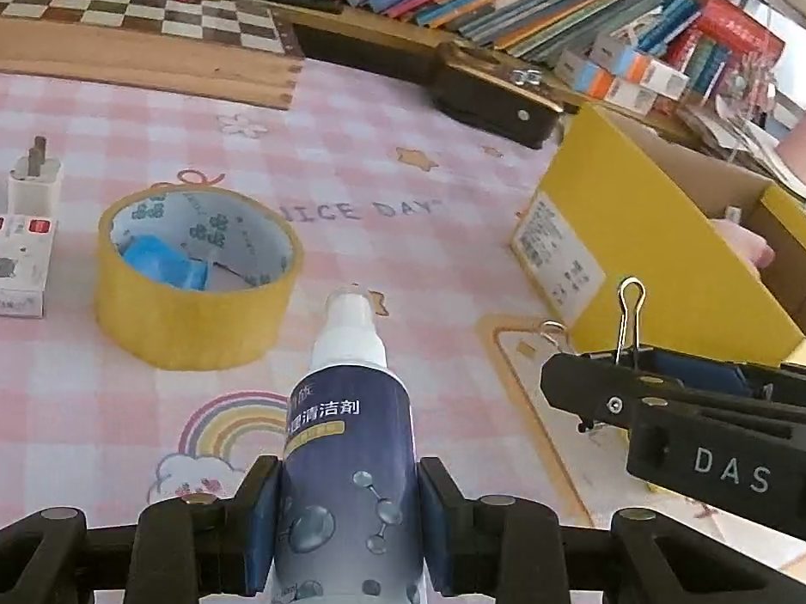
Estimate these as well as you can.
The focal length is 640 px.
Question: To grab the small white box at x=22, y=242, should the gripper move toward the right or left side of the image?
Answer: left

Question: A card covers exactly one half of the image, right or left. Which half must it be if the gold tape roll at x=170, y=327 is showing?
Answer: right

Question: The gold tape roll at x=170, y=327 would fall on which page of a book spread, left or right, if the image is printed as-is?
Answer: left

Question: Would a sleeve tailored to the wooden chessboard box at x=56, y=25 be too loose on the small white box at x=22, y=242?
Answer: yes

